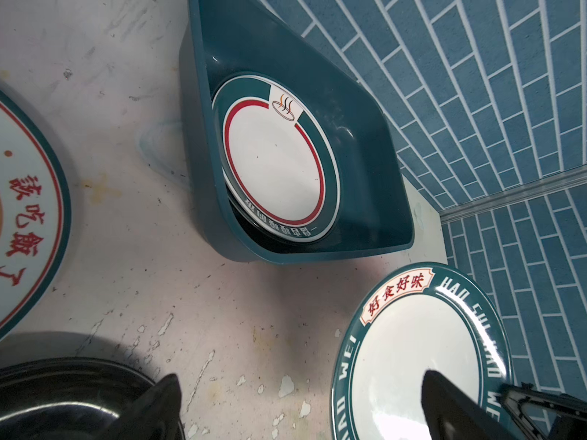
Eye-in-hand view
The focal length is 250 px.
Judging by depth only, is the surface at (x=291, y=181) nearer to the viewer than the surface at (x=255, y=288)? no
Is the camera more than 5 inches away from the surface at (x=312, y=373)? yes
Could you tell me how far apart the surface at (x=318, y=175) and the surface at (x=177, y=325) really are (inches)? Leave out the unit. 9.4
Which is closer: the surface at (x=102, y=421), the surface at (x=378, y=375)? surface at (x=102, y=421)
Tell me how far it is between the surface at (x=291, y=181) and the surface at (x=312, y=373). Measure in inches. Leave out the unit. 8.4
Judging from the image, how far is the surface at (x=255, y=288) from the surface at (x=378, y=375) (inches)? Leave out the unit. 5.3
